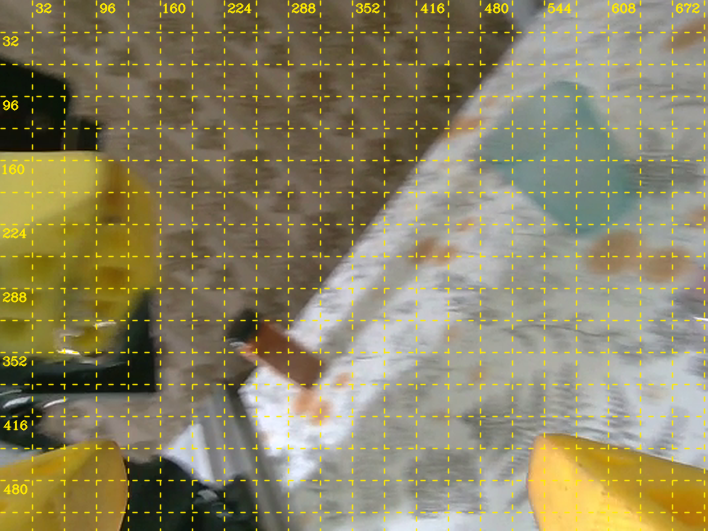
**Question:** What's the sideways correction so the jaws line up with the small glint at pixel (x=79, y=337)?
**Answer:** Left by 0.073 metres.

